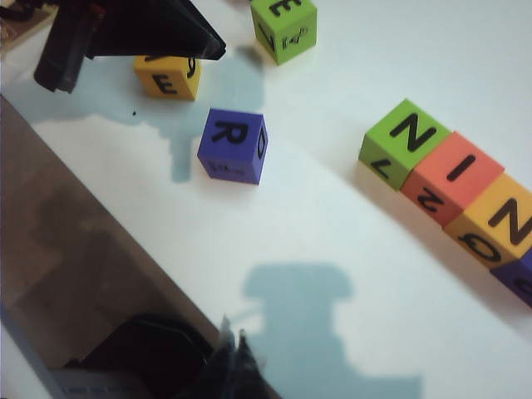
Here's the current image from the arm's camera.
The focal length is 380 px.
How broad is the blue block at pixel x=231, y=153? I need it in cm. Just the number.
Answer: 6.1
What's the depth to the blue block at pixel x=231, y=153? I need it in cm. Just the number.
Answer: 33.3
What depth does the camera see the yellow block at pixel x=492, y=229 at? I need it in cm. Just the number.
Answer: 28.7
